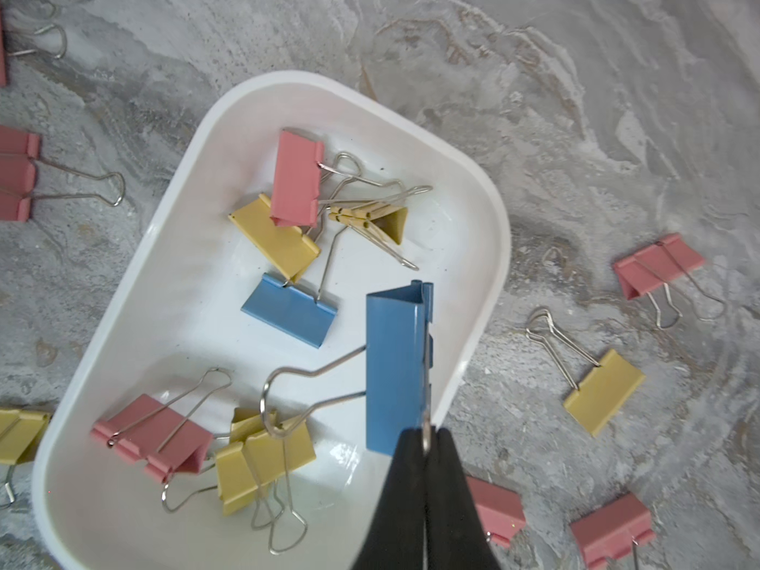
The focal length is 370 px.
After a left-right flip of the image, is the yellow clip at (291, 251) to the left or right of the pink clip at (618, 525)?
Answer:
right
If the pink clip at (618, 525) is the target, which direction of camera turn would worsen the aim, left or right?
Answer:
left
